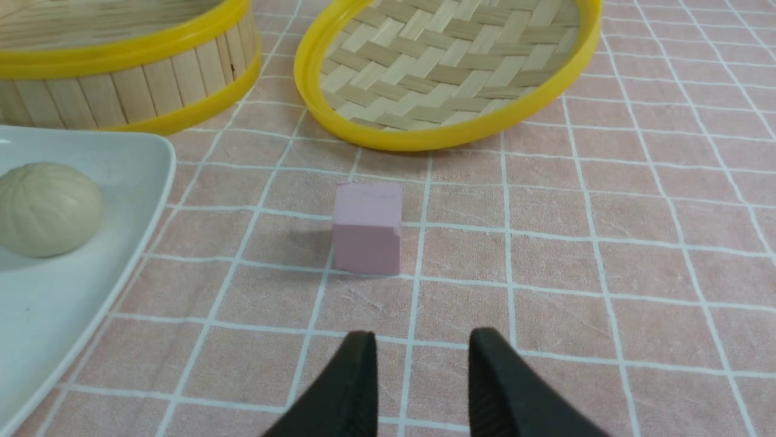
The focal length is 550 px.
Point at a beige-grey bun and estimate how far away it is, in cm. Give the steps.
Pixel: (47, 208)
Opposite edges: (51, 162), (51, 257)
Apparent size = 257 − 162 = 95 px
Real size ≈ 4.8 cm
Depth = focal length × real size / apparent size = 550 × 4.8 / 95 = 27.8 cm
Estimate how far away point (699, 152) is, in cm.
37.3
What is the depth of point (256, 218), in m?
0.32
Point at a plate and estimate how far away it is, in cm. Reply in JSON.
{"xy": [139, 182], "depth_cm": 32.6}
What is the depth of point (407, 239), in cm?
30.9
